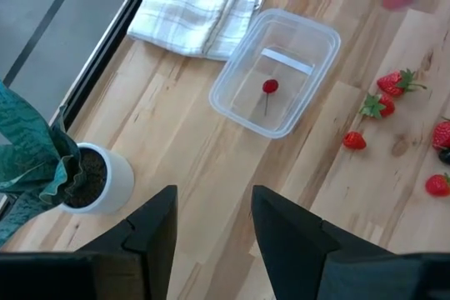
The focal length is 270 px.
Which half of the photo would a careless crop have to discard to lose the larger strawberry located at (446, 133), left or right?
Answer: Right.
Explaining to a person looking back at the camera: is the larger strawberry located at (446, 133) on their left or right relative to the red cherry located at (270, 87)?
Answer: Left.
As the wrist camera sees it, which direction, right or left, takes the gripper away from contact with the red cherry located at (270, 87)?
Answer: Left.
